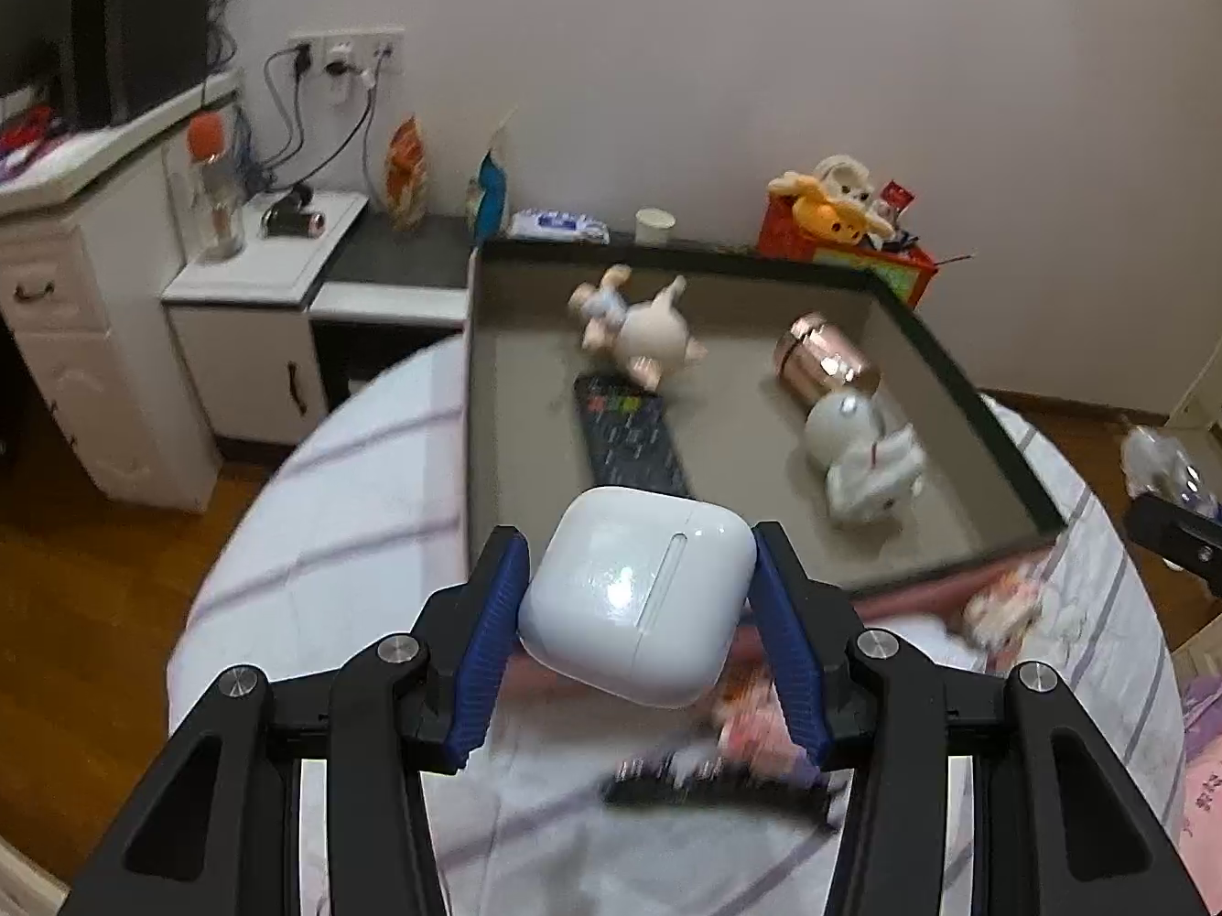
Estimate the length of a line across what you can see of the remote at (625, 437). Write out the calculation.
True size ≈ 4.2 cm
Endpoints: (586, 447), (667, 428)
Size in pixels = √((667 − 586)² + (447 − 428)²) = 83 px
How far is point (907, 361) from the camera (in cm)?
34.8
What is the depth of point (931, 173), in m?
1.119
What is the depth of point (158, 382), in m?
0.729
